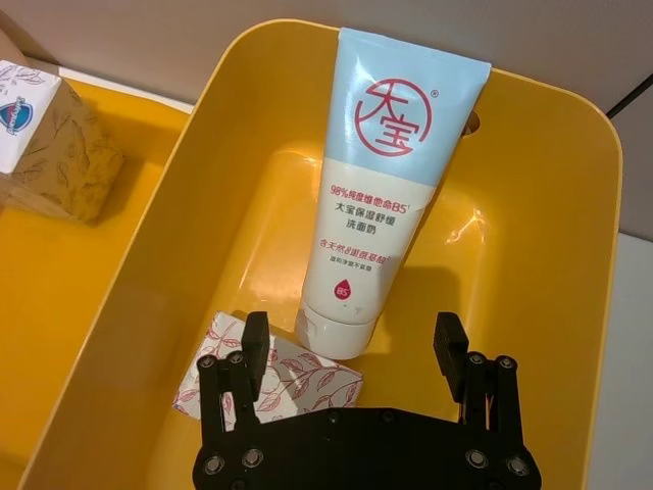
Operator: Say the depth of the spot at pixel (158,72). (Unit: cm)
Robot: 30.5 cm
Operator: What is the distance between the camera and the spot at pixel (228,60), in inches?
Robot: 8.0 in
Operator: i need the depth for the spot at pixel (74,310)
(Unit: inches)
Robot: 11.2 in
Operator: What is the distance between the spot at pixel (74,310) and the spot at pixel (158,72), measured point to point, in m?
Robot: 0.187 m
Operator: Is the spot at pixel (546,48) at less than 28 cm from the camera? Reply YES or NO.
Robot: YES
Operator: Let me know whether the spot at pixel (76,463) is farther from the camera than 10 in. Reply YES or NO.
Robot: NO
